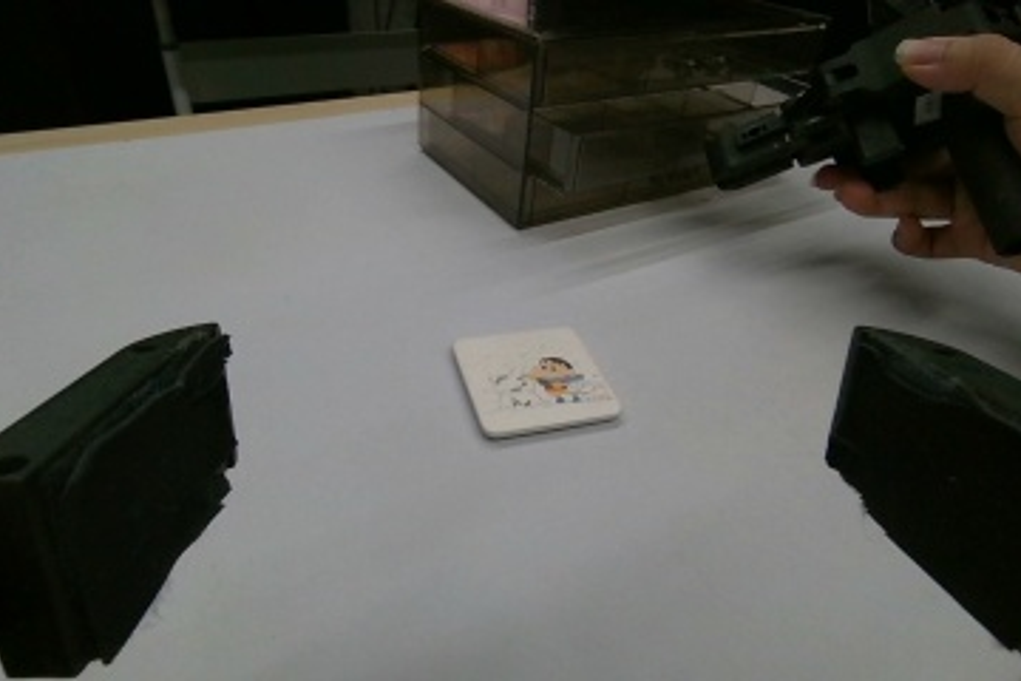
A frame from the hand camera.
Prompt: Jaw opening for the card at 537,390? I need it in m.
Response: Roughly 0.06 m.

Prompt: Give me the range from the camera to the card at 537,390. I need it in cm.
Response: Estimated at 25 cm.

